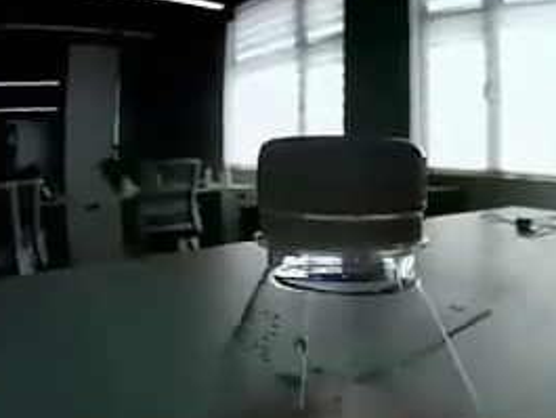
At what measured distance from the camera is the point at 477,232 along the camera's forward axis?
3.679 feet

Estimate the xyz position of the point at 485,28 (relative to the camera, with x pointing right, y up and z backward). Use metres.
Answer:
(1.274, 1.162, -2.428)

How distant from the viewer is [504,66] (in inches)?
92.54

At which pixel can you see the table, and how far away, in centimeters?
(24, 393), 29.7 centimeters

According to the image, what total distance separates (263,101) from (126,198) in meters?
1.75

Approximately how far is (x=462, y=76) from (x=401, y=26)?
61.4 centimetres

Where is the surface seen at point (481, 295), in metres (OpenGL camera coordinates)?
(0.277, -0.116, -0.556)

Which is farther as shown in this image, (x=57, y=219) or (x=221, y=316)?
(x=57, y=219)

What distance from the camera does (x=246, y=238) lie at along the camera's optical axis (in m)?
3.05

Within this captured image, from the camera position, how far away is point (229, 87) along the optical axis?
177.35 inches

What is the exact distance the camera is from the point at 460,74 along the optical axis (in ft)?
8.52

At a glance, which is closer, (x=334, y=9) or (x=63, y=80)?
(x=334, y=9)

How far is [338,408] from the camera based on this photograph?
0.260ft

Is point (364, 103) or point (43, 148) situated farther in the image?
point (43, 148)

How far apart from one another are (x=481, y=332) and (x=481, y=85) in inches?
97.78

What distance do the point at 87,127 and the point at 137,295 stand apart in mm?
5142

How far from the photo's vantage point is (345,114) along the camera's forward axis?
3.35 m

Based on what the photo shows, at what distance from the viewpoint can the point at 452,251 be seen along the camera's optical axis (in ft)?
2.81
